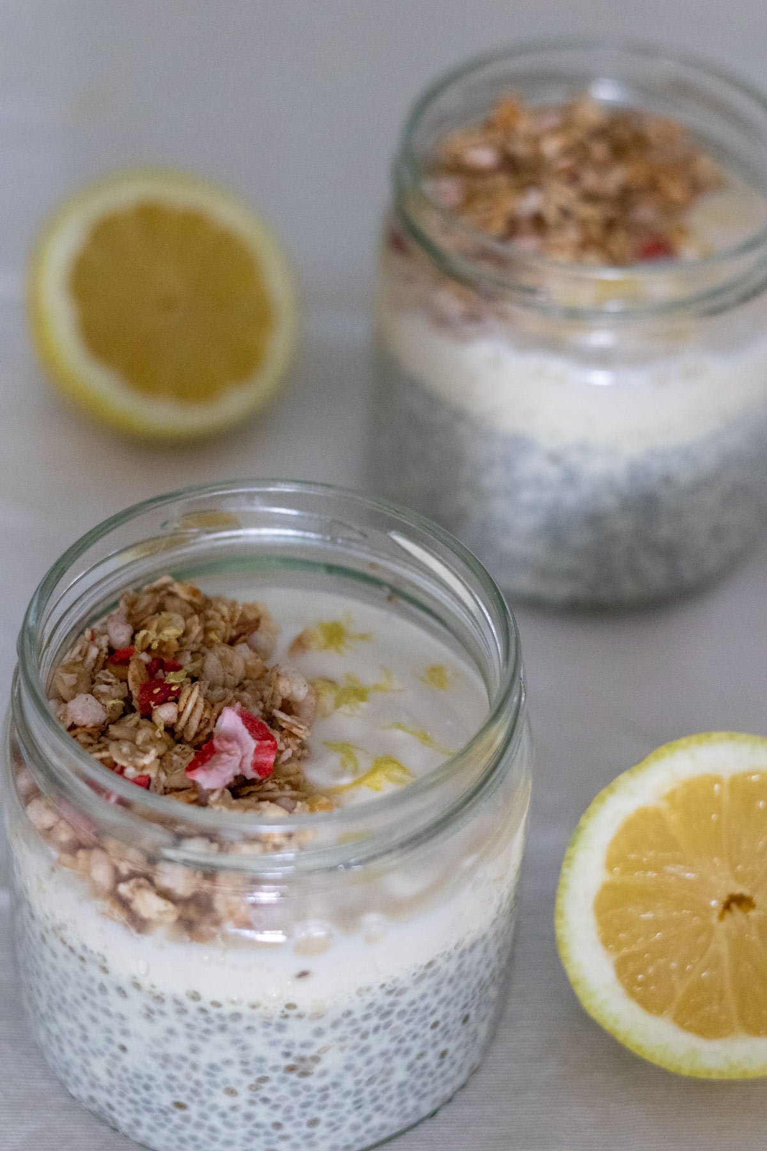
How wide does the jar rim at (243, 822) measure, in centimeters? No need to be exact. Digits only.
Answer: 8
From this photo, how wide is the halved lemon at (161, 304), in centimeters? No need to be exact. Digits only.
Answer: 6
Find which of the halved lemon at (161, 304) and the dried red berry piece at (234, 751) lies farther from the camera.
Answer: halved lemon
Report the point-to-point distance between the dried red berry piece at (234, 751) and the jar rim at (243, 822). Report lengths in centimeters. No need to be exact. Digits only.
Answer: 2
